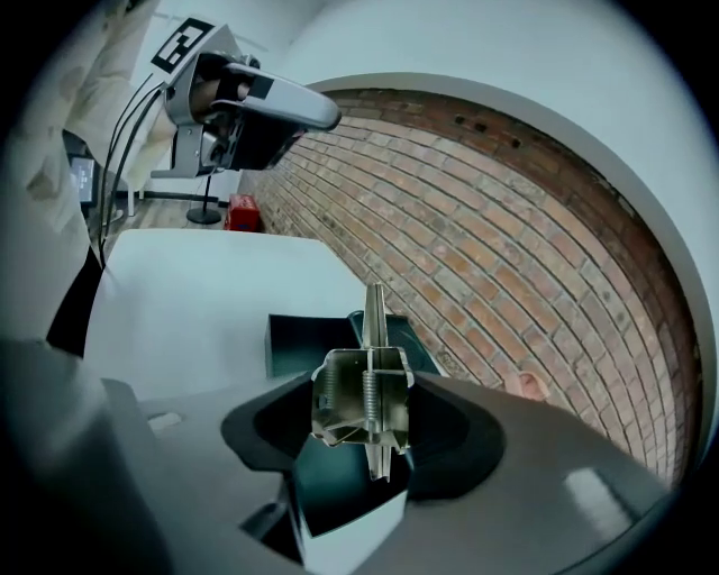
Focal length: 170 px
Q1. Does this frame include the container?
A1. yes

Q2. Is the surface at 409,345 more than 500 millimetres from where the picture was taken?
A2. no

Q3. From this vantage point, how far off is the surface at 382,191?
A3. 582 millimetres

